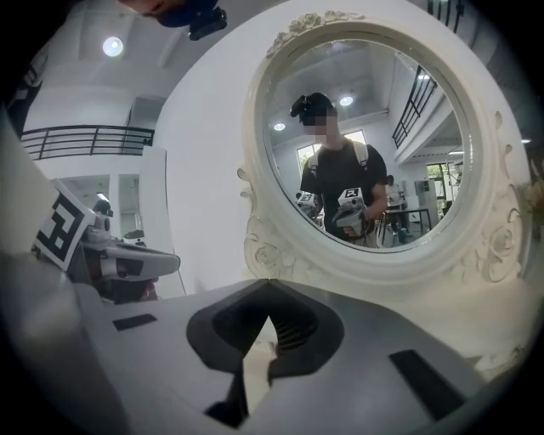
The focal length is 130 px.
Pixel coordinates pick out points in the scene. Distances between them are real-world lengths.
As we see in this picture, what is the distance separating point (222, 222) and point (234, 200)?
0.394 feet

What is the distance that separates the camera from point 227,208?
1.452ft

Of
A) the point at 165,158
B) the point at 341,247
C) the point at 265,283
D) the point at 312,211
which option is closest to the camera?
the point at 265,283

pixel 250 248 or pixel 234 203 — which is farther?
pixel 234 203

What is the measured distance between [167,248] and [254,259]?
1.241 m

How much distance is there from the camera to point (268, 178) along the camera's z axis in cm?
27.2

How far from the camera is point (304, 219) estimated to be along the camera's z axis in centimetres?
24.5

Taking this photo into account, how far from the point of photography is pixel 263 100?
27.3 centimetres

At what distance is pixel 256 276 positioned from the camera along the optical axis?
0.326 metres

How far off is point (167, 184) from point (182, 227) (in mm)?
559

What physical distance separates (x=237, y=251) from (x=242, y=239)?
5.9 centimetres

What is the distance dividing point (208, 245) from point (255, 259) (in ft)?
1.226

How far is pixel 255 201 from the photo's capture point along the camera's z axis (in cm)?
30.2

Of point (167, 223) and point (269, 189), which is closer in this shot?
point (269, 189)

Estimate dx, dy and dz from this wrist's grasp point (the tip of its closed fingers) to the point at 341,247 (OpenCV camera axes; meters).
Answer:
(0.128, 0.000, 0.096)

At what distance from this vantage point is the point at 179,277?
3.698ft

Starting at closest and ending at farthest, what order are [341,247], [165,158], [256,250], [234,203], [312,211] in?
[341,247], [312,211], [256,250], [234,203], [165,158]

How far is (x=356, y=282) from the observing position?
18.1 centimetres

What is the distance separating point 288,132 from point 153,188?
1.386 meters

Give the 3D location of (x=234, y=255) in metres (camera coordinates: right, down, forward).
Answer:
(-0.138, 0.144, 0.459)

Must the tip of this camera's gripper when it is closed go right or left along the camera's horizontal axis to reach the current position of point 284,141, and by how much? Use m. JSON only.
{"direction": "right", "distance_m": 0.037}

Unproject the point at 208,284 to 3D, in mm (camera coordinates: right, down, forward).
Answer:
(-367, 397, 662)

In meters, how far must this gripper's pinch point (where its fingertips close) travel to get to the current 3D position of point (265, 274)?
0.225

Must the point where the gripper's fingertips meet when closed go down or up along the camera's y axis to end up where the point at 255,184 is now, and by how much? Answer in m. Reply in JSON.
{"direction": "up", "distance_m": 0.126}

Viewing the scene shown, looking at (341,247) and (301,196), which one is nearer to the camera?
(341,247)

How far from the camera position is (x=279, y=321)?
8.5 cm

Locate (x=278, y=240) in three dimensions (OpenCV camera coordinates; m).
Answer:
(0.016, 0.051, 0.280)
